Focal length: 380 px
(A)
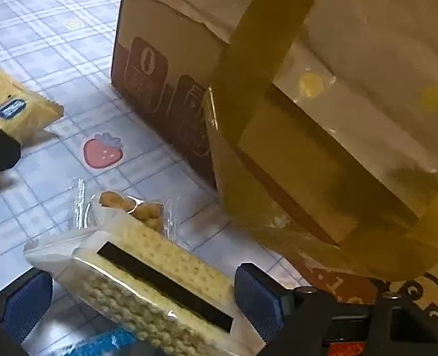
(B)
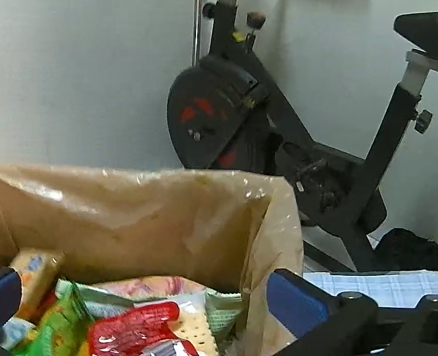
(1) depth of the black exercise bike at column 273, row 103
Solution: Maybe 113.8 cm.
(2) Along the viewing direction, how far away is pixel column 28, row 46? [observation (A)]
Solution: Approximately 28.2 cm.
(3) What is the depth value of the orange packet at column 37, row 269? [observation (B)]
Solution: It's roughly 34.8 cm from the lens.
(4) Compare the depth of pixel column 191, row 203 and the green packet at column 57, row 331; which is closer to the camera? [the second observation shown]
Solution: The green packet at column 57, row 331 is closest.
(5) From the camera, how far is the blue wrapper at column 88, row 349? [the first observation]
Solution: It's 12.1 cm away.
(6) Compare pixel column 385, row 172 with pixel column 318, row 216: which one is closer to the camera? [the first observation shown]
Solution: That's pixel column 385, row 172.
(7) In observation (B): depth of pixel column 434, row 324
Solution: 8.4 cm from the camera.
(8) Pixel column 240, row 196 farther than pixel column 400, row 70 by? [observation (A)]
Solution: I'd say 6.3 cm.
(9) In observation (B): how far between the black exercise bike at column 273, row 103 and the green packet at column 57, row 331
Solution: 98.5 cm
